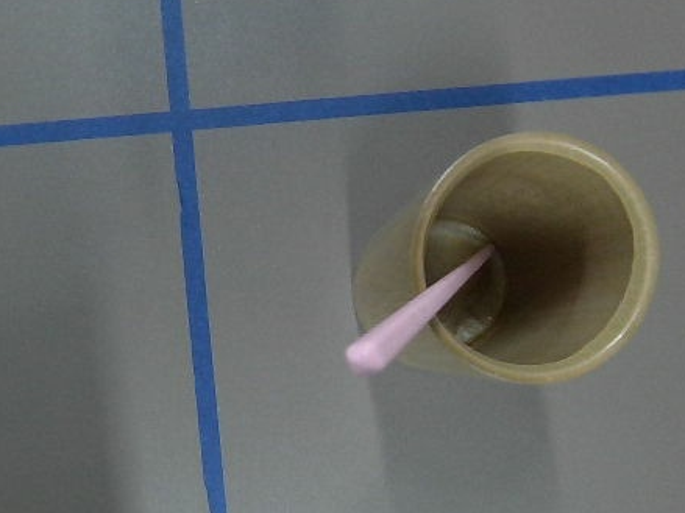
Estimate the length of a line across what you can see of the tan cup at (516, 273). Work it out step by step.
Real span ≈ 7.8 cm
Edge pixels: (436, 186), (599, 364)
Span in the image = √((599 - 436)² + (364 - 186)²) = 241 px
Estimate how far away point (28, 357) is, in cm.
35.1
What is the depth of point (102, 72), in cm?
34.8
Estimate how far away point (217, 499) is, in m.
0.36
